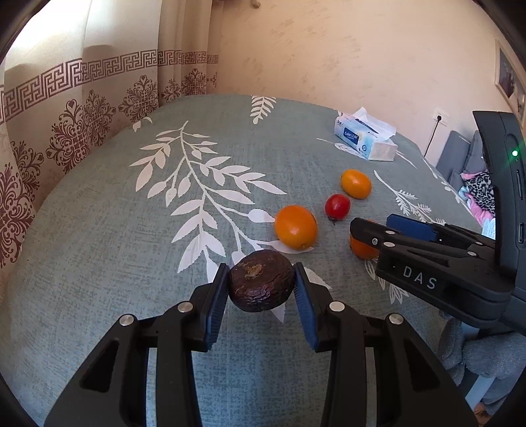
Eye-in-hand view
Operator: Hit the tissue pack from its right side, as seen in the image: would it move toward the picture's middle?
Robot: Yes
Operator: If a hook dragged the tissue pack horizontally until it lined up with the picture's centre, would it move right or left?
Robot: Left
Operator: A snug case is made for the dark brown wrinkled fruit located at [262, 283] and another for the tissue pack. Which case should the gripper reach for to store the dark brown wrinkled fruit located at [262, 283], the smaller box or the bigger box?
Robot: The smaller box
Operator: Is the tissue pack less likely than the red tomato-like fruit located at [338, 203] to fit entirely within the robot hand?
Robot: Yes
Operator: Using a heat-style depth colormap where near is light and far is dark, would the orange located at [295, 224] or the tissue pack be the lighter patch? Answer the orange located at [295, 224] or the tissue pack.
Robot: The orange
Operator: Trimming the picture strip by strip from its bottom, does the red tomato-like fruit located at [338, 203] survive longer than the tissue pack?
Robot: No
